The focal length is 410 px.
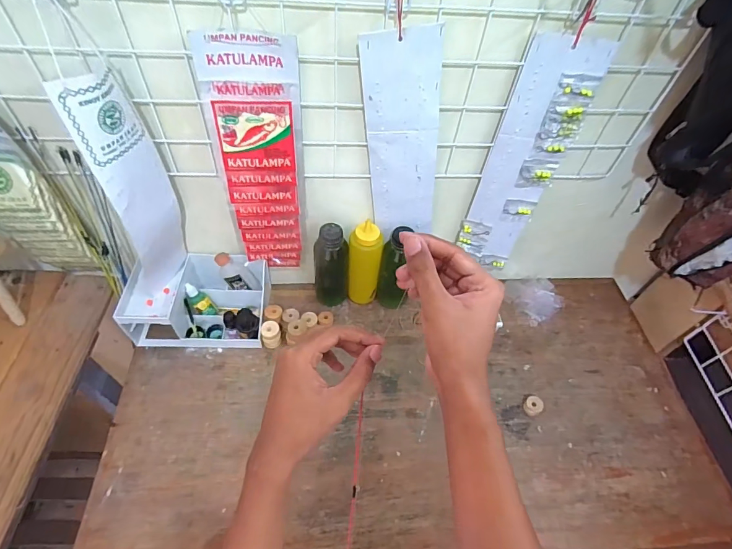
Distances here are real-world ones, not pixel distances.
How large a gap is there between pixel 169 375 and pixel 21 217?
322 mm

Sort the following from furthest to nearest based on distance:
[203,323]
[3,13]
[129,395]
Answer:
1. [203,323]
2. [129,395]
3. [3,13]

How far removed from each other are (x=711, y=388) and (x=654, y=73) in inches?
22.83

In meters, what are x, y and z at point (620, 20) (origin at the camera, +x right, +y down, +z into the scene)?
(0.301, -0.300, 0.480)

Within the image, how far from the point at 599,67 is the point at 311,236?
1.601 feet

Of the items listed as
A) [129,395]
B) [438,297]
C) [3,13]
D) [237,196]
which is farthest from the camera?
[129,395]

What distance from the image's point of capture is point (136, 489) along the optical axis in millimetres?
595

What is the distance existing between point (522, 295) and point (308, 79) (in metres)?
0.587

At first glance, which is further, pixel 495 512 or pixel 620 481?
pixel 620 481

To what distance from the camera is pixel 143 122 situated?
21.07 inches

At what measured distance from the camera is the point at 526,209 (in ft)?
2.147

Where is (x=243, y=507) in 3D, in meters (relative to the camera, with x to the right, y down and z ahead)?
(-0.096, 0.182, 0.317)

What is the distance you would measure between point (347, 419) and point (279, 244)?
32.3 cm

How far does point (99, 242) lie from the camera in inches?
25.78

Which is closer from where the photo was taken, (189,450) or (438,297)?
(438,297)

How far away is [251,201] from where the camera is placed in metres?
0.620

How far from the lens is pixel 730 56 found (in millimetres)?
453

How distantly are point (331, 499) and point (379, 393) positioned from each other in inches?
7.12

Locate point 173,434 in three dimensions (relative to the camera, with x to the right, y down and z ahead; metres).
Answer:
(-0.306, 0.254, 0.646)

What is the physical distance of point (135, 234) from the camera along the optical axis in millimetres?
564

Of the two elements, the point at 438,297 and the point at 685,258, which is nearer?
the point at 438,297

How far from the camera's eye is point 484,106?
55.5 cm

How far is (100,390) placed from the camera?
0.731m
